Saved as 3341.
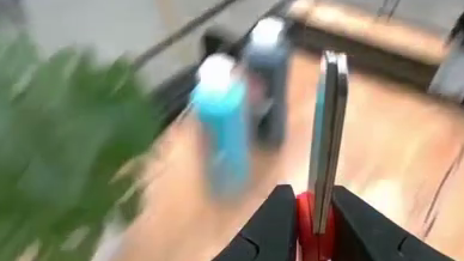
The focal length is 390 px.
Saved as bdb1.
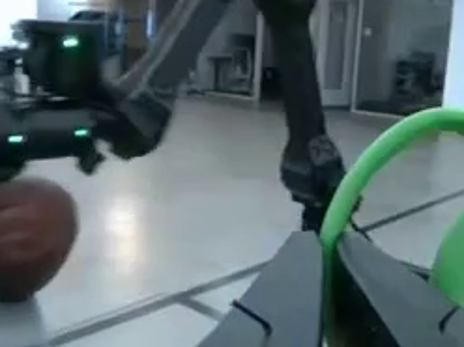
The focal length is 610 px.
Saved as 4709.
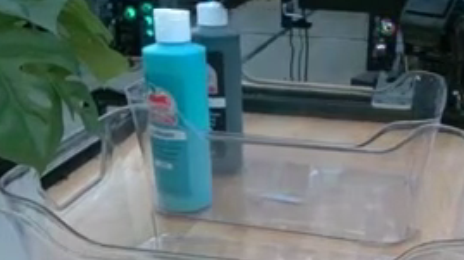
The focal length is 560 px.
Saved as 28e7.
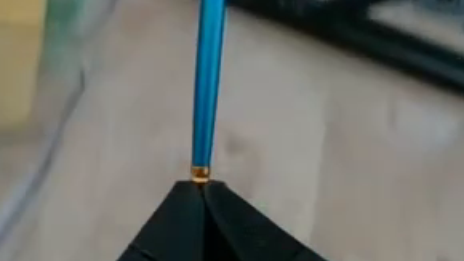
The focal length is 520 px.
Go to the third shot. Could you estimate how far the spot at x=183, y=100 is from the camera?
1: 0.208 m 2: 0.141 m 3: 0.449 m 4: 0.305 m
3
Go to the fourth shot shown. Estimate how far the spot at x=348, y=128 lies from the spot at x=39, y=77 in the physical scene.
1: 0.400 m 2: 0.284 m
2
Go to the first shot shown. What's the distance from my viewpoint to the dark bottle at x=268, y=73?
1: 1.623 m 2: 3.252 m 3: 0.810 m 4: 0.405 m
4
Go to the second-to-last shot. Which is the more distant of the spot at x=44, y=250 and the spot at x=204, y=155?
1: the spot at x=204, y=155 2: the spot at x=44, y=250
1
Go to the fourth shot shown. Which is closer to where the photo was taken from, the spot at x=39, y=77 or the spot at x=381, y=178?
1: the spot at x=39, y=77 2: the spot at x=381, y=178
1
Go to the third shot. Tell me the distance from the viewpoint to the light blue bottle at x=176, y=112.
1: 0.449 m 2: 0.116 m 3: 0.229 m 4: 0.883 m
1
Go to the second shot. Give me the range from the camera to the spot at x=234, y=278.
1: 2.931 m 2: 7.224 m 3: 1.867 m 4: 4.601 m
1
